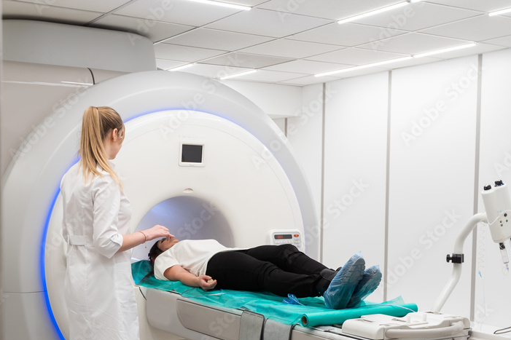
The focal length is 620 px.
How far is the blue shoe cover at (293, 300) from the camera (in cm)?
238.1
